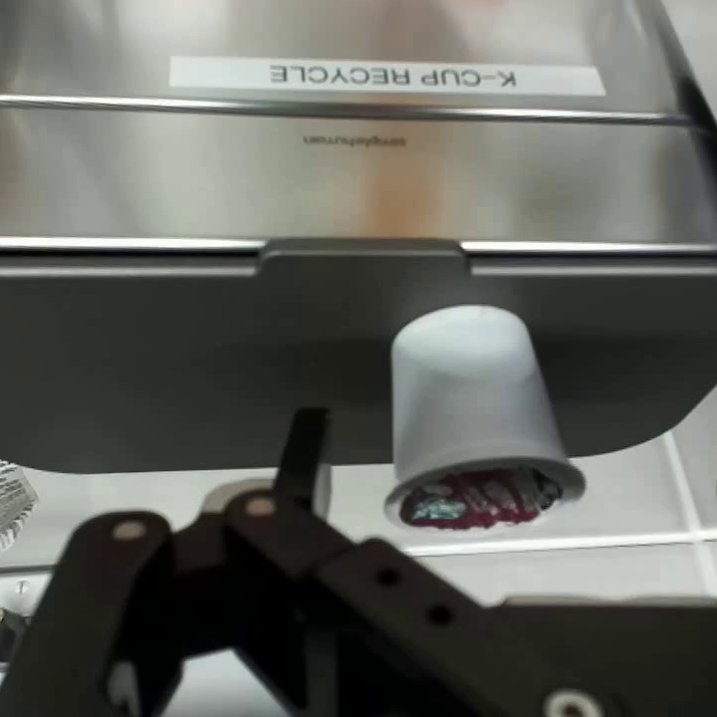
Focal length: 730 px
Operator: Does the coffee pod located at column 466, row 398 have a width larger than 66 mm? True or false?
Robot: false
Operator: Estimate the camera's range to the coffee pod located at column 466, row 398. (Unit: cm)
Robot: roughly 16.9 cm
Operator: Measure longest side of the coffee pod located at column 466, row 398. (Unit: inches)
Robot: roughly 2.2 in
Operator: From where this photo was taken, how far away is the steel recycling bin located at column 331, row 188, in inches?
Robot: roughly 7.0 in
